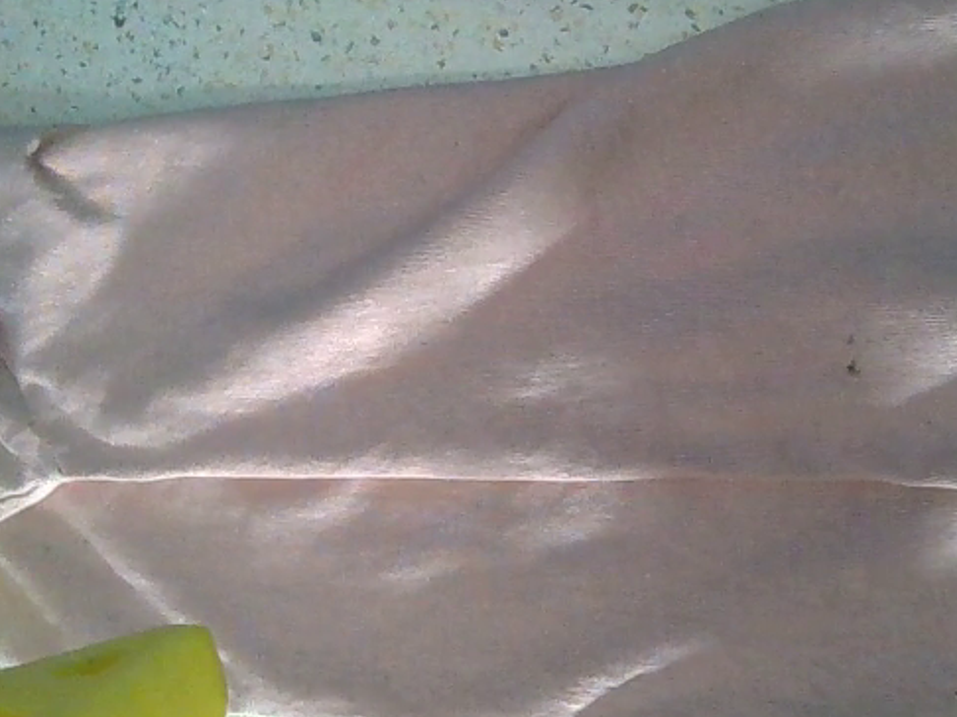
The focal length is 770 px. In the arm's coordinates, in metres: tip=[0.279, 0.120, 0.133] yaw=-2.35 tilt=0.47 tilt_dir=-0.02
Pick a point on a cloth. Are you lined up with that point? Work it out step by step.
Cloth: at (650, 412)
Where the gripper would land: (747, 450)
Offset right in the image ~ -0.027 m
Offset up in the image ~ 0.009 m
Image right, in the arm's axes = (cos(yaw), sin(yaw)) = (cos(-2.35), sin(-2.35)) = (-0.703, -0.711)
Image up, in the arm's axes = (-sin(yaw), cos(yaw)) = (0.711, -0.703)
Move = offset right * image right + offset up * image up = -0.027 * (-0.703, -0.711) + 0.009 * (0.711, -0.703) = (0.025, 0.013) m
New position = tip + move = (0.279, 0.120) + (0.025, 0.013) = (0.304, 0.133) m
Distance to move = sqrt(0.025**2 + 0.013**2) = 0.028 m
Lined up (within 0.02 m)? 0.028 >= 0.02, so no
